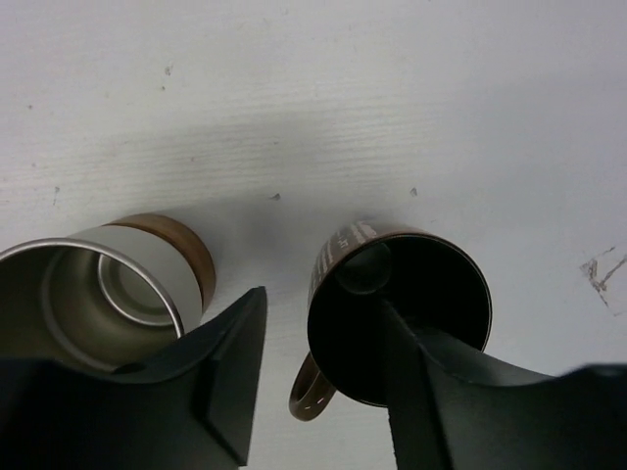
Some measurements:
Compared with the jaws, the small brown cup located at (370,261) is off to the right.
